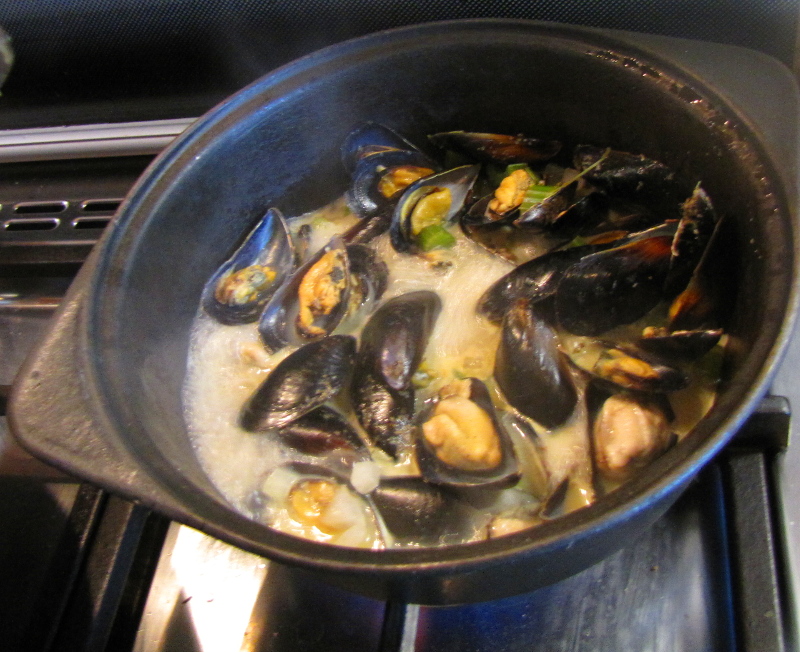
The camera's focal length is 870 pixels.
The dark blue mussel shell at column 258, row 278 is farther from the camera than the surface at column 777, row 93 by 6.6 cm.
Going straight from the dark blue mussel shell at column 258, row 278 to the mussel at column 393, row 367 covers 8.5 cm.
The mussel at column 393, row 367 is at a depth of 33.1 cm.
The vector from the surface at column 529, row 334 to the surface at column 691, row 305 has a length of 5.9 cm.
